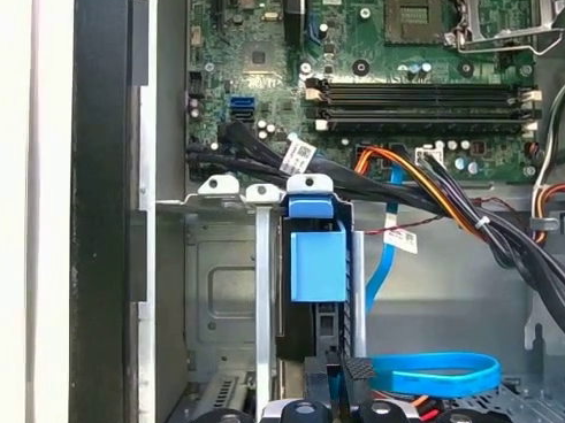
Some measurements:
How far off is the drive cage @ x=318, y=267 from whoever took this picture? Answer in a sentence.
Looking through the camera, the drive cage @ x=318, y=267 is about 17.1 cm away.
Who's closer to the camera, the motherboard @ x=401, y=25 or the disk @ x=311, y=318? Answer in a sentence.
Checking the motherboard @ x=401, y=25 against the disk @ x=311, y=318, the one with less depth is the disk.
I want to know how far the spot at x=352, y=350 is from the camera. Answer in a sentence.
The distance from the camera to the spot at x=352, y=350 is 17.9 cm.
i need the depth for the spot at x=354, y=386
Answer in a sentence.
The spot at x=354, y=386 sits 13.6 cm from the camera.
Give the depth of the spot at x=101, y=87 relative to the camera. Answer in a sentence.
The camera sees the spot at x=101, y=87 at a depth of 15.7 cm.
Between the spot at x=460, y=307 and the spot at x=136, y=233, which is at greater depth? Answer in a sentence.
Between the spot at x=460, y=307 and the spot at x=136, y=233, the object deeper in the scene is the spot at x=460, y=307.
